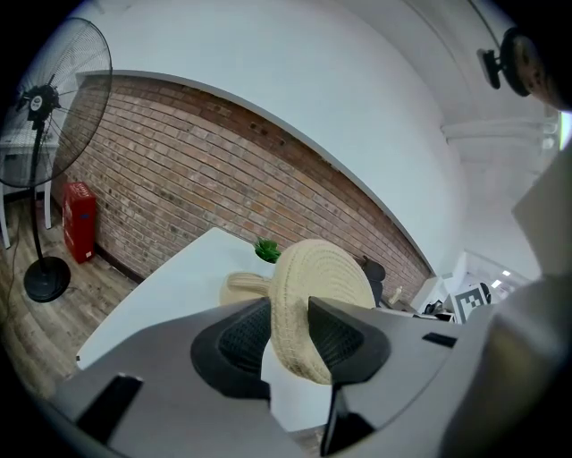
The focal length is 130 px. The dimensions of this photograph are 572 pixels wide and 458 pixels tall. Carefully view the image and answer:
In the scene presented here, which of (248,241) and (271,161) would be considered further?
(248,241)

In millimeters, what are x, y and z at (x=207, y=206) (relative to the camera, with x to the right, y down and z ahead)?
(-475, -145, 727)

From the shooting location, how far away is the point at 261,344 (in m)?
0.080

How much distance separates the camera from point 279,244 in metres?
0.887

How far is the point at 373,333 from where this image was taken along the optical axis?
0.047 meters

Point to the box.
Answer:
(239, 287)

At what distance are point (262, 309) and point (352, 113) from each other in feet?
3.322

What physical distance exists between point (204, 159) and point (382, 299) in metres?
1.859

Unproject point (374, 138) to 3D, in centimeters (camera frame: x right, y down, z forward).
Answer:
(55.5, -59.7, 68.5)

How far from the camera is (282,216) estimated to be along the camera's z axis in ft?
2.762

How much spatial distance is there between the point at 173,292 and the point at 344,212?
1.007 metres

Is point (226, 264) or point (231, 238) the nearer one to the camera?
point (226, 264)

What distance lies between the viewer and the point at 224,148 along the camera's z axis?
0.662 m

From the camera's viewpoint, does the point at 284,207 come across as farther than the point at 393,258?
No

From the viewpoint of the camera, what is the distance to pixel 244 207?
0.776 metres

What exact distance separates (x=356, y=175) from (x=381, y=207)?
399mm

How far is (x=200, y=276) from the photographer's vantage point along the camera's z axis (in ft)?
1.221

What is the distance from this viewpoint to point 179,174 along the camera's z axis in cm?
63.7
